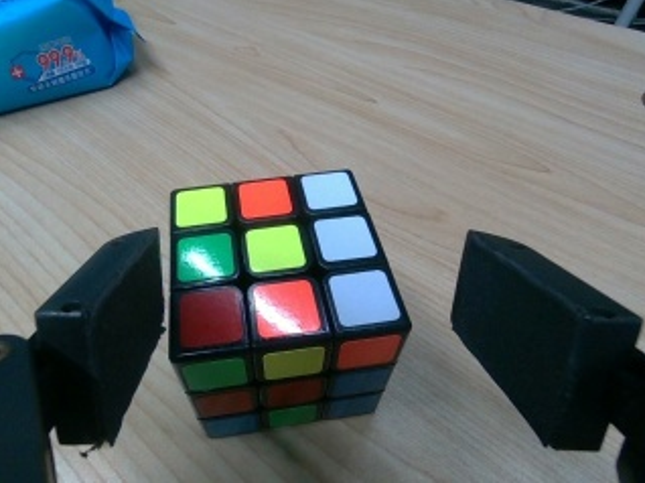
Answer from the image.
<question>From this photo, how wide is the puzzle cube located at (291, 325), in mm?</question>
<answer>Best guess: 46 mm.</answer>
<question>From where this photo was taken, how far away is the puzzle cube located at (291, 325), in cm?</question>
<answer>Depth: 8.7 cm.</answer>
